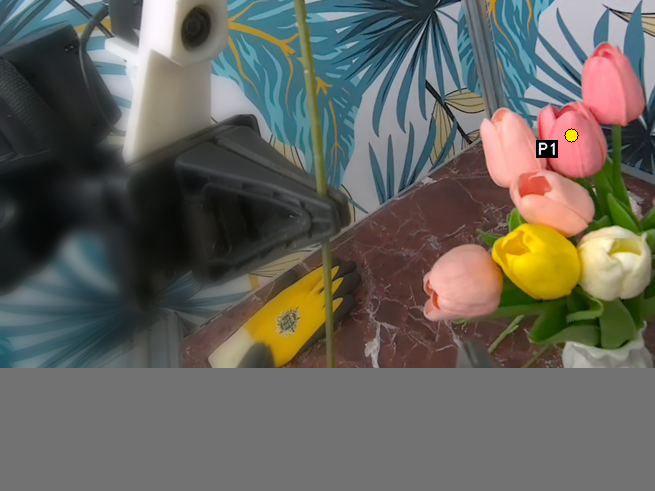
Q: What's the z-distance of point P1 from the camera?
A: approximately 0.247m
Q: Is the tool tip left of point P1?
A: yes
